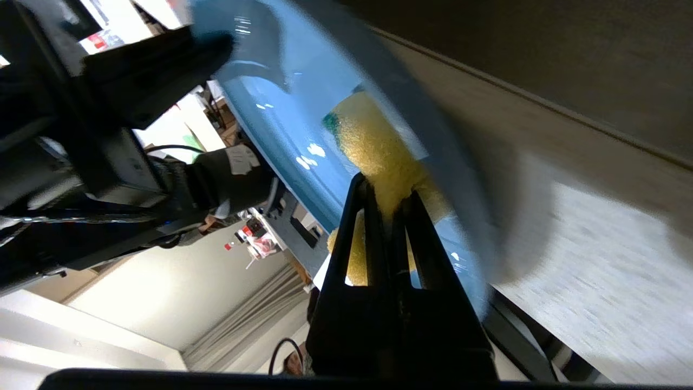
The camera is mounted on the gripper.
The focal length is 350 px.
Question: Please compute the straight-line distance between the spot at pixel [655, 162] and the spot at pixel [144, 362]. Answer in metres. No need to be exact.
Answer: 4.43 m

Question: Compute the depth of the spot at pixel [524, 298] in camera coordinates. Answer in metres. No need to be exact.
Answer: 0.16 m

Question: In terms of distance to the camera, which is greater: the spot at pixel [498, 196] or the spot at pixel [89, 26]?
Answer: The spot at pixel [89, 26]

